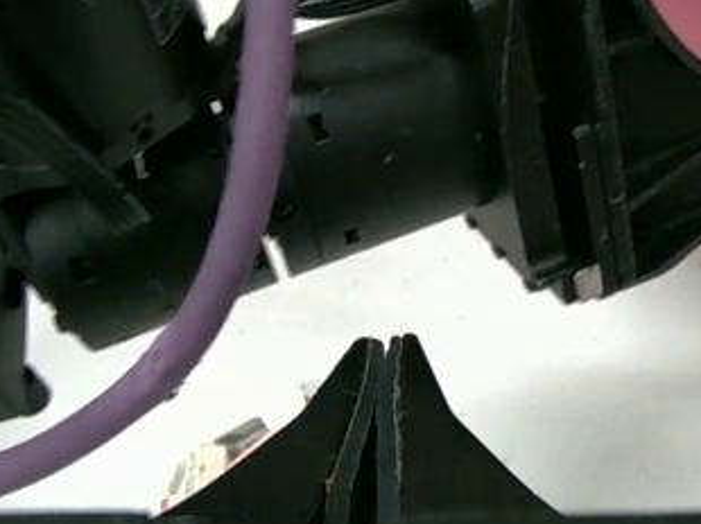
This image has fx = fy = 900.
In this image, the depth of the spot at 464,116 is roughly 7.6 in.
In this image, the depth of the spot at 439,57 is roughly 7.5 in.
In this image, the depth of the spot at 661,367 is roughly 15.5 in.
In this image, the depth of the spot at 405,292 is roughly 19.3 in.
